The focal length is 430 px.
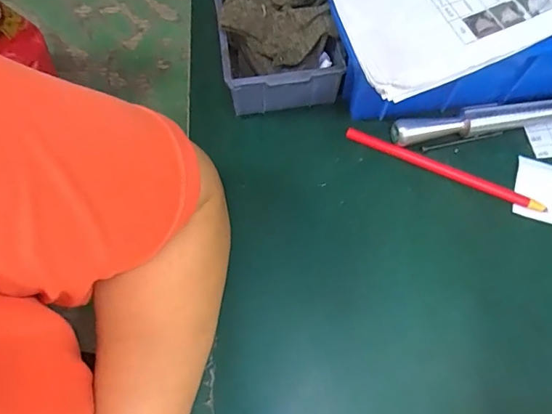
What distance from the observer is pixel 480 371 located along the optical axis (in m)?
0.306

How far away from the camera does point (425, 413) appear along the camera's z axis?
0.977 ft

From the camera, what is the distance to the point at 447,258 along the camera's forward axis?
335mm

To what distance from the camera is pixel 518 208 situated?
0.345m

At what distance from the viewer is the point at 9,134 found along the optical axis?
0.155 m

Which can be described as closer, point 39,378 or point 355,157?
point 39,378

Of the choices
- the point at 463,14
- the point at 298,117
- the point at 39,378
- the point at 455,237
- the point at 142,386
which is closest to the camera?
the point at 39,378

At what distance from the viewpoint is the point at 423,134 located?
359mm

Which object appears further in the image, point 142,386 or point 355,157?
point 355,157

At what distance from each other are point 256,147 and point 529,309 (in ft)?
0.825

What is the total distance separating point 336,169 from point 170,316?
181 millimetres

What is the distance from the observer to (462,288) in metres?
0.328

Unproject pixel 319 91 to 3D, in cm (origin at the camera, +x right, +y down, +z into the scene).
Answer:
(3.7, -9.8, 36.2)

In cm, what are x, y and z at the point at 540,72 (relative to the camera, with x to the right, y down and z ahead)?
(21.5, -10.9, 33.8)

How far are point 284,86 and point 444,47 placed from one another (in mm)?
121

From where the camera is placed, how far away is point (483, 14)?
0.953 ft

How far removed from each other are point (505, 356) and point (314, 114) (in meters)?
0.245

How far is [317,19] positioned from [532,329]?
0.287 meters

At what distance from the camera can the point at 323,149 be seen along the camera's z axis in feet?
1.201

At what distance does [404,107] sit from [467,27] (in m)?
0.085

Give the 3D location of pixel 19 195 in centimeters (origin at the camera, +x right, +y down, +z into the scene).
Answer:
(-9.4, -0.4, 16.1)

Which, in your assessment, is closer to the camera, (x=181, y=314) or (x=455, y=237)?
(x=181, y=314)

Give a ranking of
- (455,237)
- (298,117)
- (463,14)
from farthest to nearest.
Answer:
(298,117) → (455,237) → (463,14)
